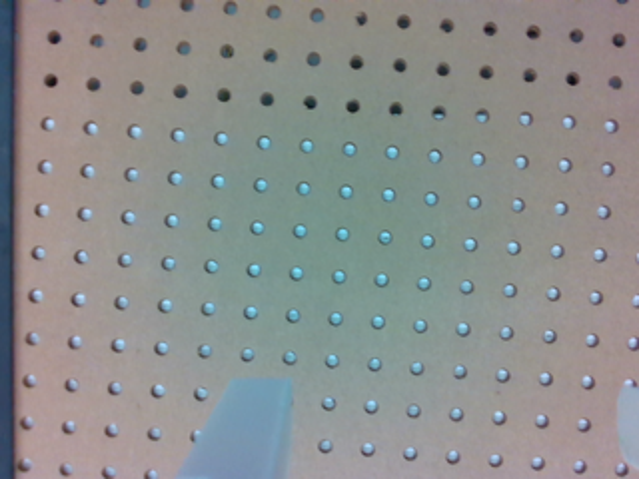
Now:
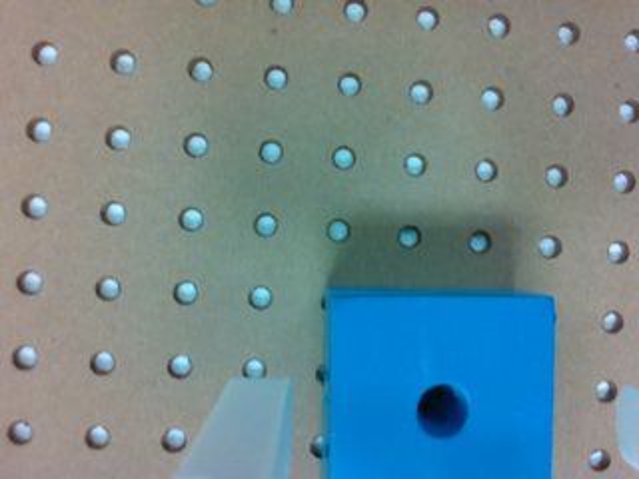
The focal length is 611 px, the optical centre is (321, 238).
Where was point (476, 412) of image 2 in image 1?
out of view
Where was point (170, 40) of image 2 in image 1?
[441, 399]
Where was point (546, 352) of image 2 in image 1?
out of view
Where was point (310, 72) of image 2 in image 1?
[520, 416]
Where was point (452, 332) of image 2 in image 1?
out of view
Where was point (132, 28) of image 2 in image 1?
[420, 393]
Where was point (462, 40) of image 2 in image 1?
[610, 396]
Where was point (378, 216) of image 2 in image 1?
out of view
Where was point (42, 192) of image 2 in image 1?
out of view
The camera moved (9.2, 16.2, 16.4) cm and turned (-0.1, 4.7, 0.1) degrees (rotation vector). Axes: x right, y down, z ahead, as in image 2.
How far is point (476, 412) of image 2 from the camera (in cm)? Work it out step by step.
Same point in image 1: out of view, so can't triangulate
Estimated depth ≈ 18.7 cm
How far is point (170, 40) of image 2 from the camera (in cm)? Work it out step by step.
Same point in image 1: (441, 399)
Lens distortion: small
Corrected for the turn = (441, 399) rotated by (0.1, -4.7, -0.1) degrees = (390, 396)
Shift in y = 396 - 40 = 356 px
Pixels from centre = 396 - 238 = 158 px
Depth = (focal length × move down - pixels from centre × move ahead) / shift = (611 × 16.2 - 158 × 16.4) / 356 = (9898.2 - 2591.2) / 356 = 7307 / 356 = 20.5 cm
